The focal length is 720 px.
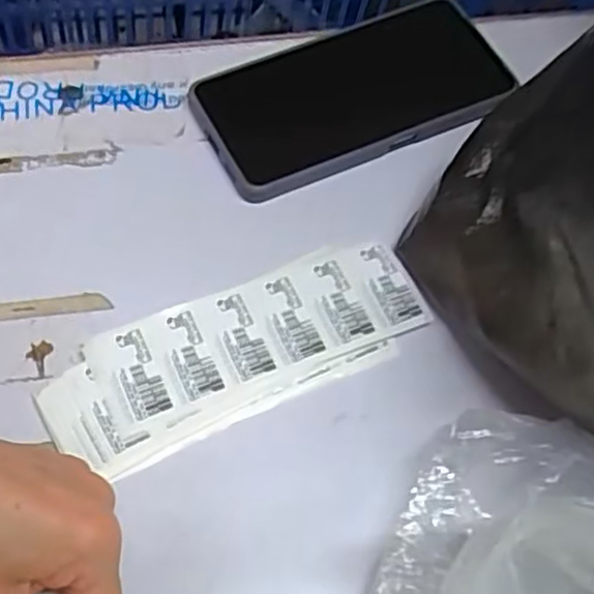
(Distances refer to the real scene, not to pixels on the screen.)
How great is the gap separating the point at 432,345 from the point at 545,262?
0.070m

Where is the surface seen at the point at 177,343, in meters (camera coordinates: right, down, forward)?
(-0.055, 0.022, 0.329)

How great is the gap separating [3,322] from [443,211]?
0.212 meters

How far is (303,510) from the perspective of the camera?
1.016 ft

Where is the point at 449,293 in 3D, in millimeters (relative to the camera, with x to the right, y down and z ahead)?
(68, 0, 350)

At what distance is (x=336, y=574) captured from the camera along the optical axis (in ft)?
0.985

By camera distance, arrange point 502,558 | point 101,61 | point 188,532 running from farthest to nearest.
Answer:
1. point 101,61
2. point 188,532
3. point 502,558

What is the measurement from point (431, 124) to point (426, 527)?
215 mm

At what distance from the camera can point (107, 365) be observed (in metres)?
0.319

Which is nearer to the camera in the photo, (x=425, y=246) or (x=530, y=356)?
(x=530, y=356)

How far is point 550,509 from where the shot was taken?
0.229m

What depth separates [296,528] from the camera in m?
0.305

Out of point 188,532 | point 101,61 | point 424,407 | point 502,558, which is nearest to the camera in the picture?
point 502,558

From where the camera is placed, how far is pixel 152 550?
28.7 centimetres

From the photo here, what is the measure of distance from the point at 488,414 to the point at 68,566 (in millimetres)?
195

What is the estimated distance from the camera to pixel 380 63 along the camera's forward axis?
439mm

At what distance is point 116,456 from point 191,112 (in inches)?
7.78

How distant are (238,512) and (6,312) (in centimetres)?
14.5

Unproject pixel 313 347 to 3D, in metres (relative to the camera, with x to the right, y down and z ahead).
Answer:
(0.007, 0.024, 0.338)

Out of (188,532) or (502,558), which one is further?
(188,532)

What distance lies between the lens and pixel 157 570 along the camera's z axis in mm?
284

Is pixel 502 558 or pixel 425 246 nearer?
pixel 502 558

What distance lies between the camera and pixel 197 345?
330 millimetres
